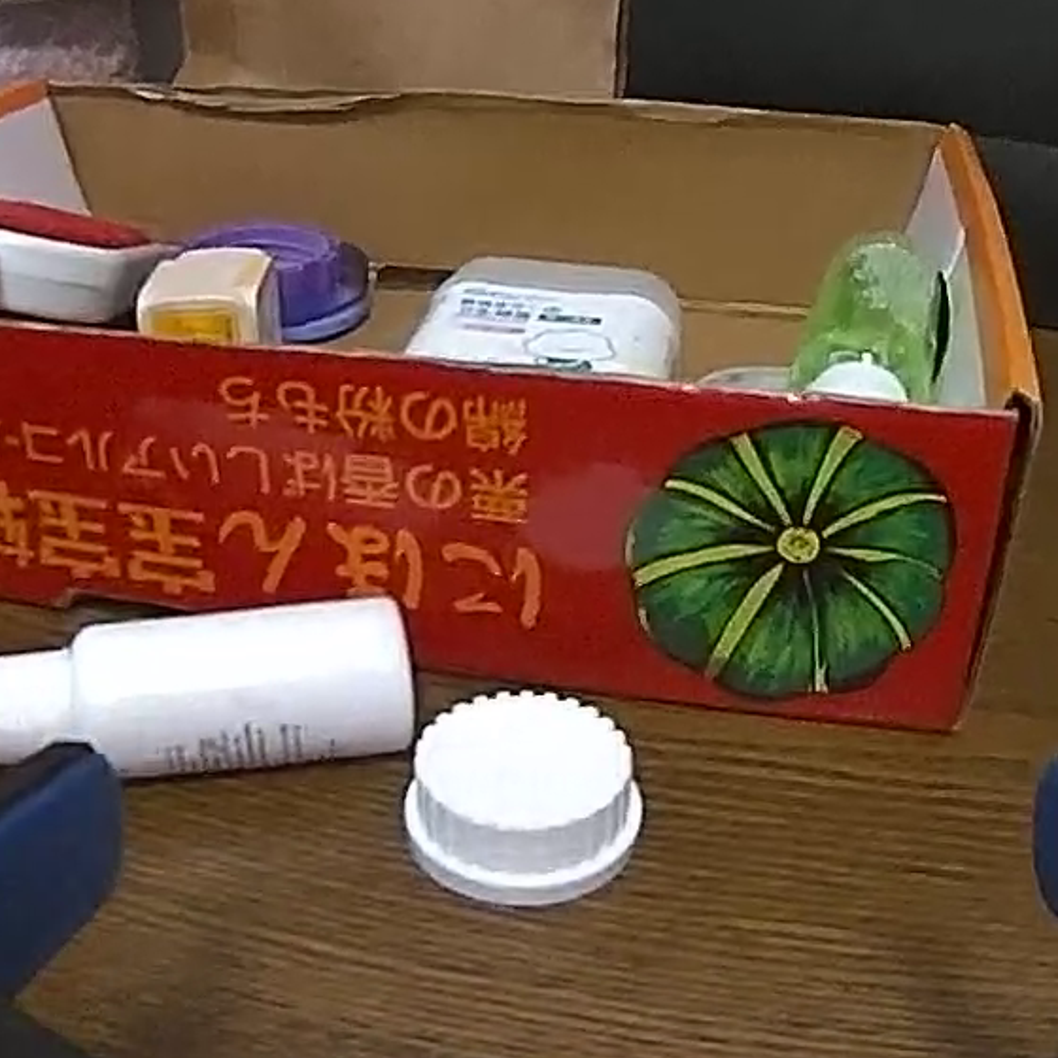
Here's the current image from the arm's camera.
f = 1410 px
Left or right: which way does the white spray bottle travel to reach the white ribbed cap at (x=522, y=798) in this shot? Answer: right
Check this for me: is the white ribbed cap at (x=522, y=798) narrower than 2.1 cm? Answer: no
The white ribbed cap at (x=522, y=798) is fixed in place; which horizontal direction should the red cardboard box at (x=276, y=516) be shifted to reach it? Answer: right
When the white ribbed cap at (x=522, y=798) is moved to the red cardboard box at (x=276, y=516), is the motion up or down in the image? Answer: up
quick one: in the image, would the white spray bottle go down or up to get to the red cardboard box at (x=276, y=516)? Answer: up
